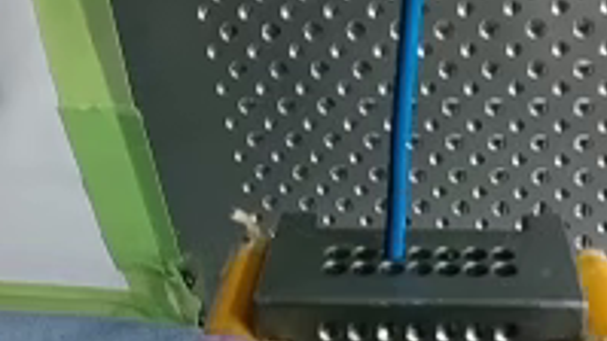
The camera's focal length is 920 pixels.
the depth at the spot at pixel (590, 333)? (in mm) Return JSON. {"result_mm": 113}
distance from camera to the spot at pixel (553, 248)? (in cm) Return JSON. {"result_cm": 12.0}
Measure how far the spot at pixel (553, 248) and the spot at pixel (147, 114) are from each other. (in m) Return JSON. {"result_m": 0.368}
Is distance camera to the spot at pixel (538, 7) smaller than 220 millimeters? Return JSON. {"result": false}
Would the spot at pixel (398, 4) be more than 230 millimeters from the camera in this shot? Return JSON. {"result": true}
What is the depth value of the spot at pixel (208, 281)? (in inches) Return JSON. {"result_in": 20.9}
